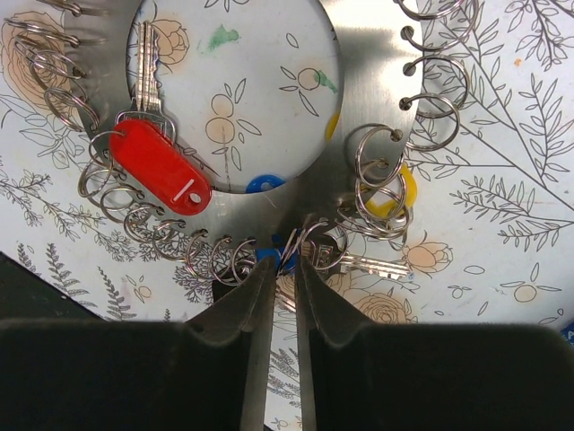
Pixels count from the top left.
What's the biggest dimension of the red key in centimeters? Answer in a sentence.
Measured end to end, the red key is approximately 4.9 centimetres.
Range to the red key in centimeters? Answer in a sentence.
The distance from the camera to the red key is 14.7 centimetres.
